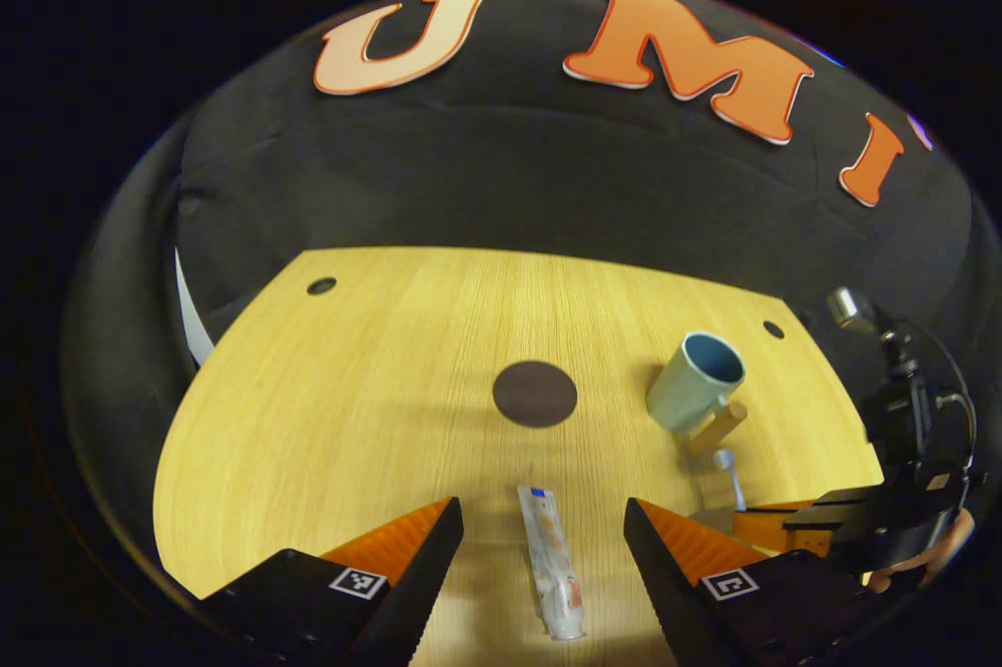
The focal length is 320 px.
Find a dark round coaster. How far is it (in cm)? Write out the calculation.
Position in the image: (534, 394)
Opposite edges: (492, 394), (577, 394)
Span in pixels = 577 − 492 = 85 px
Actual span ≈ 8.9 cm
Distance from the camera = focal length × actual span ÷ span in pixels = 320 × 8.9 ÷ 85 = 33.5 cm
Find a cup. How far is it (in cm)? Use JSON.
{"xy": [695, 382], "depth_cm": 26.0}
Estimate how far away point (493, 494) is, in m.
0.250
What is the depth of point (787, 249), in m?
0.474
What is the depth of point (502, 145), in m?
0.359
